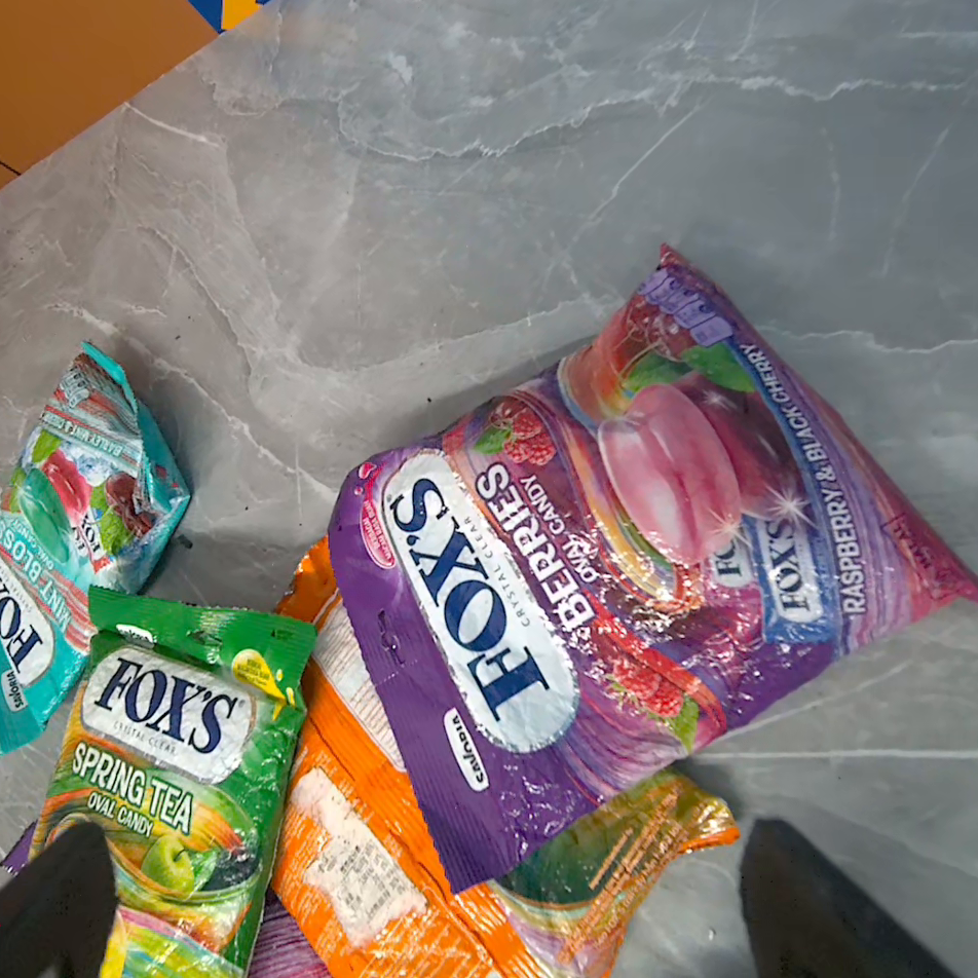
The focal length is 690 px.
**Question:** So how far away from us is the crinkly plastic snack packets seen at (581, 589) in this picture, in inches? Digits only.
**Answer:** 8.3

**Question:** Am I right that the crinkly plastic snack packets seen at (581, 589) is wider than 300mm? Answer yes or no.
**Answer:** no

